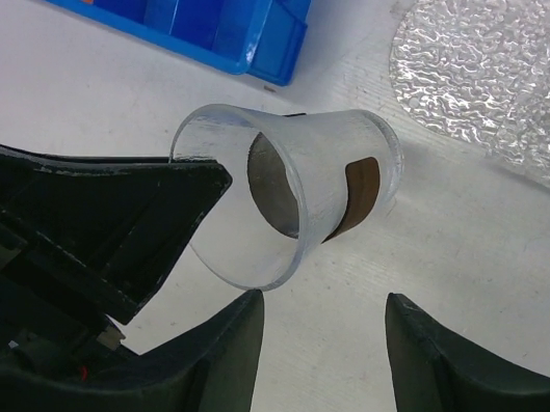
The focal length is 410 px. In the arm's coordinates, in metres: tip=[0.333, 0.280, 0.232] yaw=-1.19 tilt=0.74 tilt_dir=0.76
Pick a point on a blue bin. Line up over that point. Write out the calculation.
Blue bin: at (223, 23)
Where the gripper would land: (408, 223)
Gap right in the picture ~ -0.175 m
Gap up in the picture ~ 0.178 m
Picture right, in the arm's axes = (cos(yaw), sin(yaw)) = (cos(-1.19), sin(-1.19)) = (0.372, -0.928)
Picture up, in the arm's axes = (-sin(yaw), cos(yaw)) = (0.928, 0.372)
Move = gap right * picture right + gap up * picture up = -0.175 * (0.372, -0.928) + 0.178 * (0.928, 0.372) = (0.100, 0.229) m
Goal = tip + move = (0.333, 0.280) + (0.100, 0.229) = (0.433, 0.509) m
Length of the move = sqrt(0.100**2 + 0.229**2) = 0.250 m
Lined up to begin with (within 0.02 m)? 0.250 >= 0.02, so no
